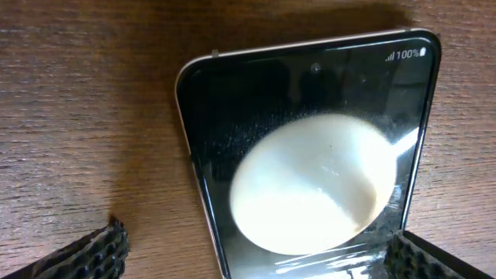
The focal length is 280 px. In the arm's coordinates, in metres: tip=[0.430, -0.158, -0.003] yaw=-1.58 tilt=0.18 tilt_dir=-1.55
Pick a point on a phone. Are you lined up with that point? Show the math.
Phone: pixel (306, 111)
Going straight down, the gripper lands at: (257, 234)
Gap right in the picture: about 0.014 m
Gap up in the picture: about 0.044 m
Picture right, in the arm's axes = (cos(yaw), sin(yaw)) = (cos(-1.58), sin(-1.58)) = (-0.009, -1.000)
Picture up, in the arm's axes = (-sin(yaw), cos(yaw)) = (1.000, -0.009)
Move = gap right * picture right + gap up * picture up = 0.014 * (-0.009, -1.000) + 0.044 * (1.000, -0.009) = (0.044, -0.014) m
Goal = tip + move = (0.430, -0.158) + (0.044, -0.014) = (0.474, -0.172) m
Distance to move = sqrt(0.044^2 + (-0.014)^2) = 0.046 m
Lined up (within 0.02 m)? 0.046 >= 0.02, so no
